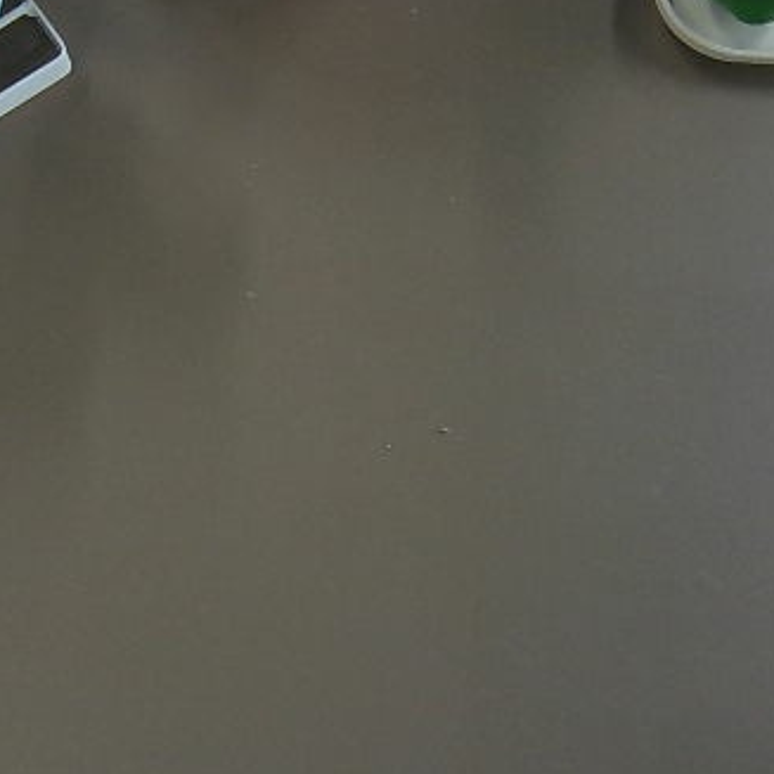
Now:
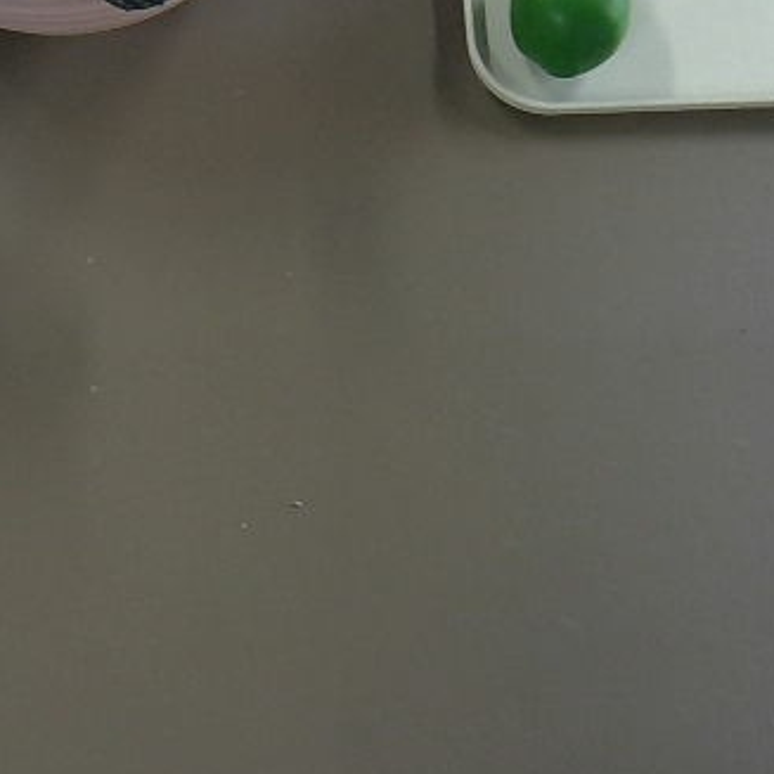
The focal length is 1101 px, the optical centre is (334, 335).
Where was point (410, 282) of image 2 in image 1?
[572, 219]
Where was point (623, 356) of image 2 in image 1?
out of view
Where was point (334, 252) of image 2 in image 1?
[497, 180]
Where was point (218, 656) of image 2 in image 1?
[351, 572]
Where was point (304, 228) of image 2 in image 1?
[468, 153]
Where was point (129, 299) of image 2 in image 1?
[287, 208]
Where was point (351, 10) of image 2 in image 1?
out of view
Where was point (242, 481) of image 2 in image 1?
[387, 401]
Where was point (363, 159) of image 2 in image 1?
[534, 89]
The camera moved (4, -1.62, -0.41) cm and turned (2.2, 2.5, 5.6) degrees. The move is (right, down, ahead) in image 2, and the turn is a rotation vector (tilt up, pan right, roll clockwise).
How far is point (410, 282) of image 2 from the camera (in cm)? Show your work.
Same point in image 1: (572, 219)
Lens distortion: small
Corrected for the turn = (572, 219) rotated by (-2.2, -2.5, -5.6) degrees = (511, 242)
Disparity in x = 511 - 410 = 101 px
Pixels from centre = 511 - 334 = 177 px
Depth = (focal length × move right - pixels from centre × move ahead) / disparity = (1101 × 4 - 177 × (-0.41)) / 101 = (4404 - (-72.57)) / 101 = 4476.57 / 101 = 44.3 cm
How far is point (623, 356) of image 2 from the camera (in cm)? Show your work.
Same point in image 1: out of view, so can't triangulate
Estimated depth ≈ 44.6 cm
